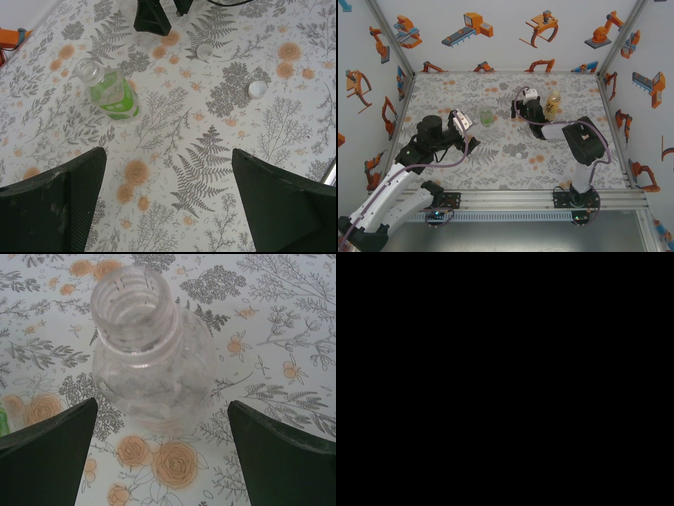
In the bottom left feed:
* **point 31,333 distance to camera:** 0.271 m.
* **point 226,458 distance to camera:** 0.197 m.
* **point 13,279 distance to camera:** 0.308 m.
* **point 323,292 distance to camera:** 0.244 m.
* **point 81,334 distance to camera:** 0.261 m.
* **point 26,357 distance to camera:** 0.259 m.
